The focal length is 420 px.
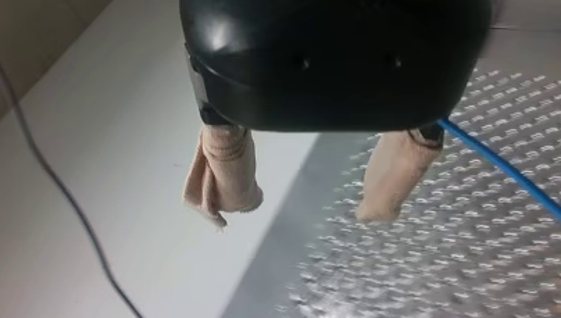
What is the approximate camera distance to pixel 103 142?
1.890ft

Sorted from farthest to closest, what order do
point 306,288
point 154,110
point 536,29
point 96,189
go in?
point 154,110
point 96,189
point 536,29
point 306,288

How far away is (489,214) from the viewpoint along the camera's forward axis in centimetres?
33.3

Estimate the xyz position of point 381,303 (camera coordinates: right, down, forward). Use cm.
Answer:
(7.7, 11.1, 32.0)

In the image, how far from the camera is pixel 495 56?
16.84 inches

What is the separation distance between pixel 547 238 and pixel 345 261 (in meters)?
0.152

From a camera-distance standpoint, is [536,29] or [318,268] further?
[536,29]

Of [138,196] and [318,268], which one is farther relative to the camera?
[138,196]

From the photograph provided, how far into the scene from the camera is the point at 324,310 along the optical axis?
33.1 cm

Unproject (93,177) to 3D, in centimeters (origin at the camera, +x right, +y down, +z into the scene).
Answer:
(-23.5, 2.3, 53.7)

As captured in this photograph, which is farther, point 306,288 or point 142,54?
point 142,54

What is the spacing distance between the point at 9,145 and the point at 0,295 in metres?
0.275

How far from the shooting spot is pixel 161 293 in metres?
0.397

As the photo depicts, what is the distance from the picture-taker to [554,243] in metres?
0.304

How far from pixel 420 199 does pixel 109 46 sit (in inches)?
23.85

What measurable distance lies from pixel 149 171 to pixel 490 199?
1.207 feet

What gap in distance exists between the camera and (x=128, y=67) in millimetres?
676

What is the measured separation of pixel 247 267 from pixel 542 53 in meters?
0.349

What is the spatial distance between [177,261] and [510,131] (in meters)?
0.332

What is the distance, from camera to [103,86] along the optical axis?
0.667m

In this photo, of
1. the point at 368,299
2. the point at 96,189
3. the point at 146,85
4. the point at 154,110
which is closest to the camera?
the point at 368,299

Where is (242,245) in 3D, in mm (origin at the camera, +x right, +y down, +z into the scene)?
(-36, 82, 398)

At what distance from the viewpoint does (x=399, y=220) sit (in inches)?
14.02
